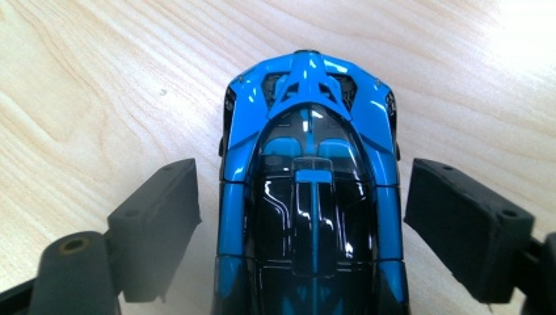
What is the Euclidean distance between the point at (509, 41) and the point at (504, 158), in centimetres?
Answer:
6.4
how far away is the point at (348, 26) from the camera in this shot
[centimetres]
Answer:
14.9
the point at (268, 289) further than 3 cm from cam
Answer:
yes
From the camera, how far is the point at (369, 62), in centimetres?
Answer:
14.2
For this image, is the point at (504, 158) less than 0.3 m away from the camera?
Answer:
yes
